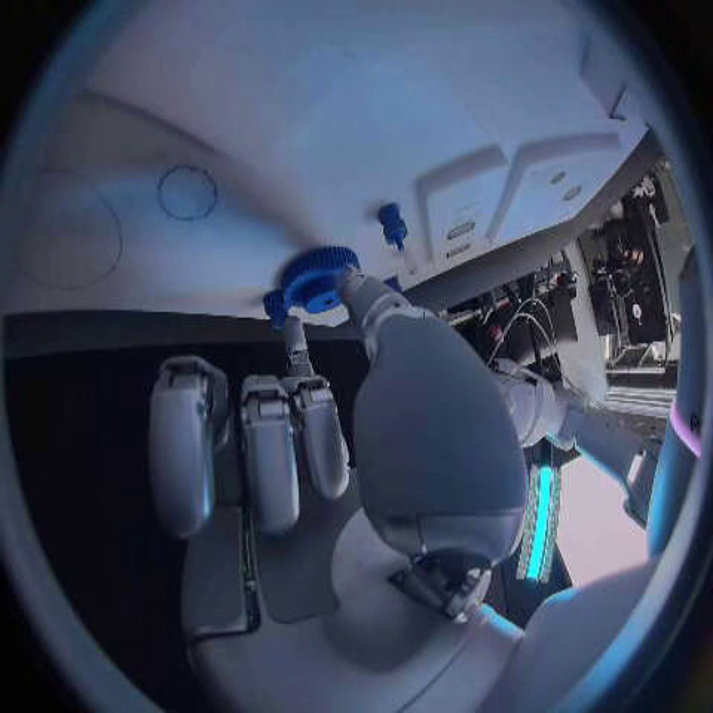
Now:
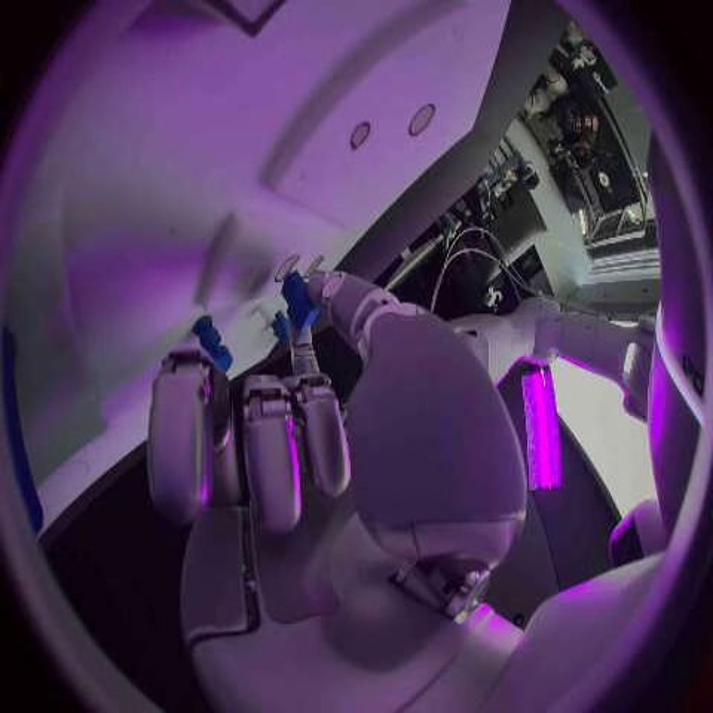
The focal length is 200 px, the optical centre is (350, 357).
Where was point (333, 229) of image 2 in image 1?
[487, 230]
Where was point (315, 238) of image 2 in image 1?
[481, 226]
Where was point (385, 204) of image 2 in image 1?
[508, 240]
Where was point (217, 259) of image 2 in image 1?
[470, 166]
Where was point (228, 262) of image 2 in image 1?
[472, 177]
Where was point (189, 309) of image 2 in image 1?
[409, 181]
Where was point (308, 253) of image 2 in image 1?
[469, 234]
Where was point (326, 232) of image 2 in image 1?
[485, 228]
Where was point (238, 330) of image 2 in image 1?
[374, 261]
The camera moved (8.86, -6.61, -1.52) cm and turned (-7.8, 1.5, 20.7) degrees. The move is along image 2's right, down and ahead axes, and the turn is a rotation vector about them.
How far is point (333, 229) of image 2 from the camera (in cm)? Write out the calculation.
In image 1: (487, 230)
Lens distortion: too large to triangulate
Depth by eye: about 14.1 cm
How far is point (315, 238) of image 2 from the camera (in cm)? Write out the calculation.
In image 1: (481, 226)
Lens distortion: too large to triangulate
Depth by eye: about 13.2 cm
